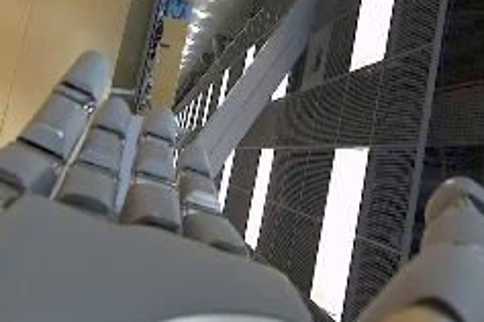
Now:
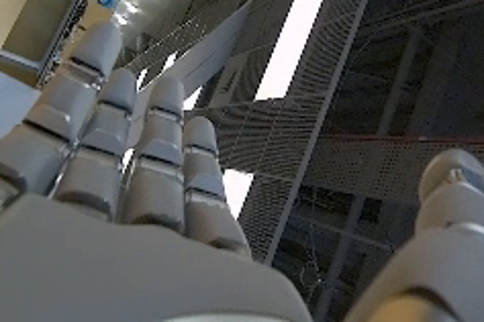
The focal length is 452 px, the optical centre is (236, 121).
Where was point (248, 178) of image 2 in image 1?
[362, 152]
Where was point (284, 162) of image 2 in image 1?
[400, 127]
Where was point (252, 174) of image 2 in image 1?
[366, 147]
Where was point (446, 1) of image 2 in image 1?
out of view
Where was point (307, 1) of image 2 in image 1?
out of view
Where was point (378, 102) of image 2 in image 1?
out of view
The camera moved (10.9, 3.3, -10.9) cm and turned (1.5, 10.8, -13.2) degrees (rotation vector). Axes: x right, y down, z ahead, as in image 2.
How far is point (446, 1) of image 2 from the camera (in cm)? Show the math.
Match in image 1: out of view, so can't triangulate
Estimated depth ≈ 335.7 cm
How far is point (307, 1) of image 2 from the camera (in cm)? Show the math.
Match in image 1: out of view, so can't triangulate
Estimated depth ≈ 375.7 cm
